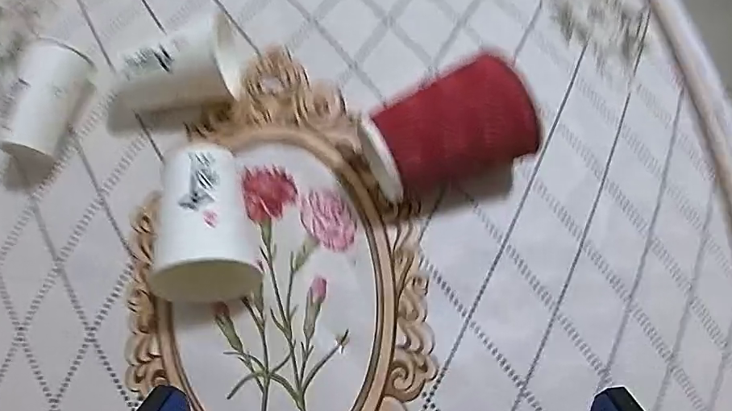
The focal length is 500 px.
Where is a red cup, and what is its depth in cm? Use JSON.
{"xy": [458, 131], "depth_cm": 31.3}
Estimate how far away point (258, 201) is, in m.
0.353
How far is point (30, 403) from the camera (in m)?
0.289
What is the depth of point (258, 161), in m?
0.363
